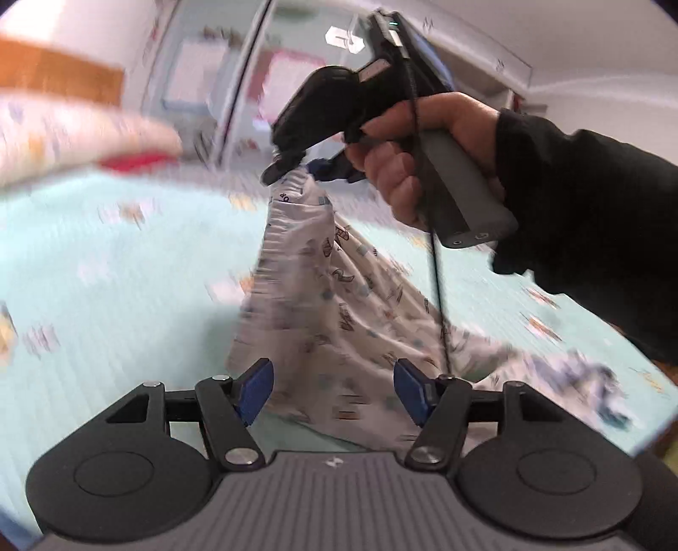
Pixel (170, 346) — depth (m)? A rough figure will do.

Roughly 0.25 meters.

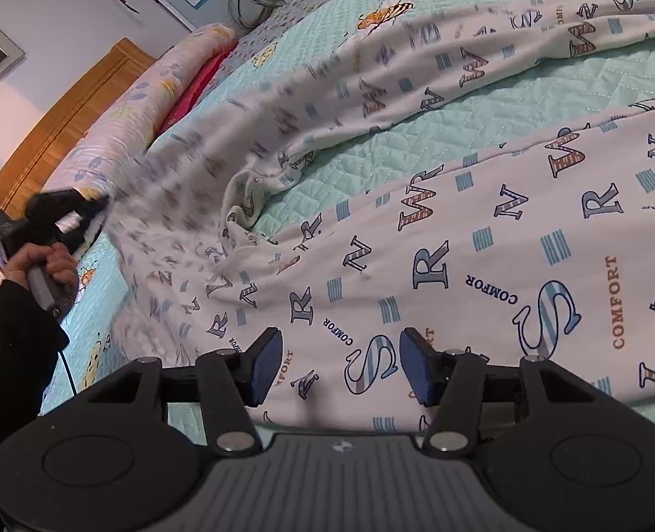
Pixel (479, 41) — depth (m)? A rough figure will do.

Roughly 0.21 meters.

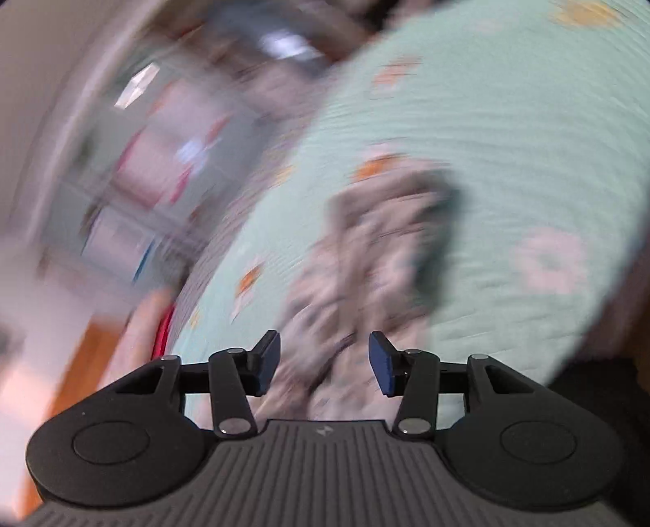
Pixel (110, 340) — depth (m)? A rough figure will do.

Roughly 1.68 meters.

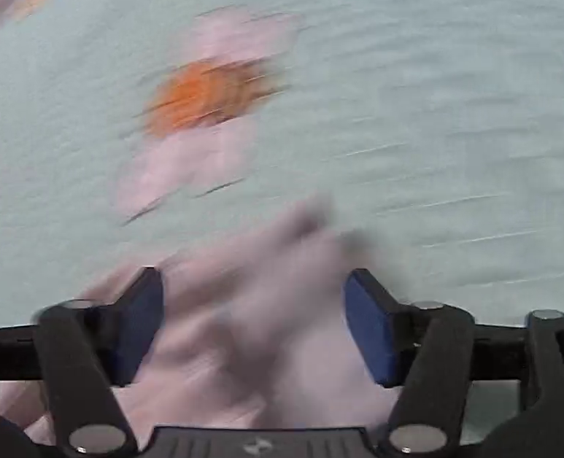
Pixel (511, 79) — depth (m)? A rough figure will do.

Roughly 0.19 meters.

